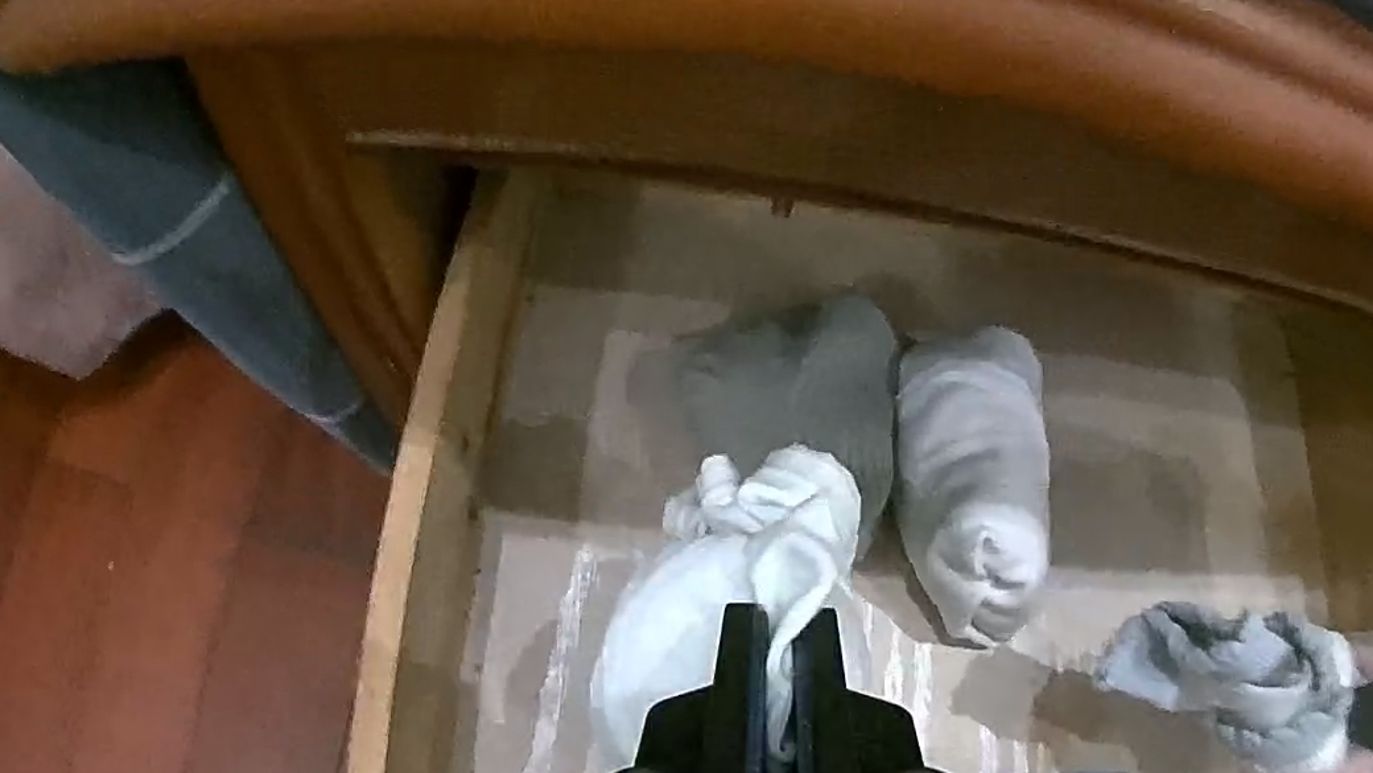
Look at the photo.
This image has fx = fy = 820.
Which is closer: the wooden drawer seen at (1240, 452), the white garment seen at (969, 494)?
The white garment

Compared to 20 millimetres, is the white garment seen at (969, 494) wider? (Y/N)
Y

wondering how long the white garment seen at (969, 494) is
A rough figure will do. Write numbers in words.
One hundred four millimetres

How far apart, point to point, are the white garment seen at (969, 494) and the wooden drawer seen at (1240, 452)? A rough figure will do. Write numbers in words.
One hundred seventy-five millimetres

